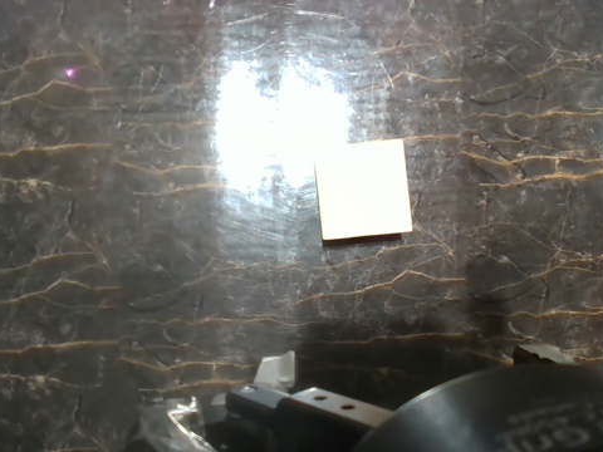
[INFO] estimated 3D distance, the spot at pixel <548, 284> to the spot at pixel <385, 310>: 0.123 metres
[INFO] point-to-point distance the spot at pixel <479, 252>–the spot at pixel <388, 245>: 0.067 metres
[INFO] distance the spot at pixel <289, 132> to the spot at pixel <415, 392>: 0.215 metres
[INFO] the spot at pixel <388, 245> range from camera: 0.424 metres
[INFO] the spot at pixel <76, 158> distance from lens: 0.425 metres
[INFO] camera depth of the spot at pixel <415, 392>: 0.422 metres
